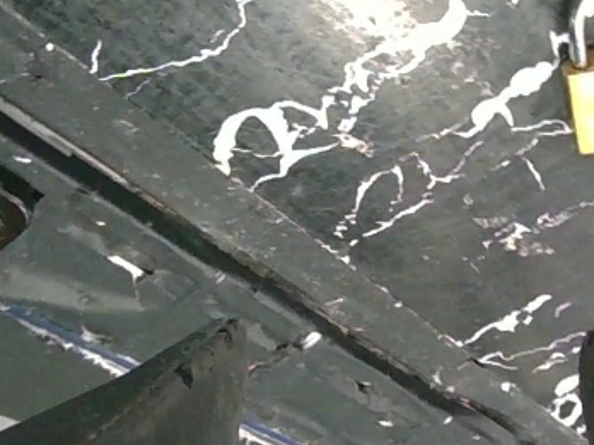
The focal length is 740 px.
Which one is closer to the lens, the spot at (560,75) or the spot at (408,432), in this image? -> the spot at (560,75)
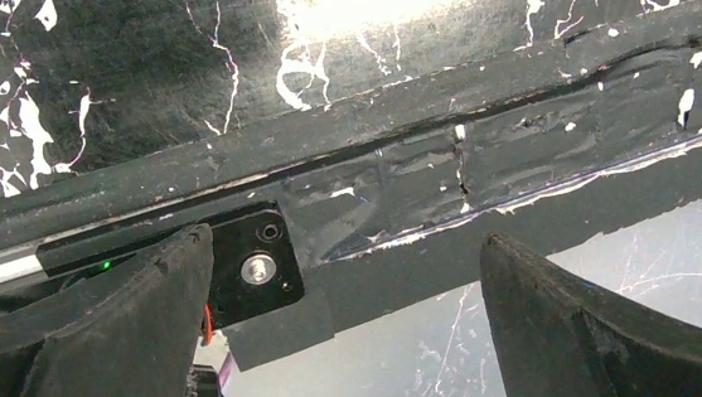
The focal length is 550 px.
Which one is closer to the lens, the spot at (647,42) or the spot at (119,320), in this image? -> the spot at (119,320)
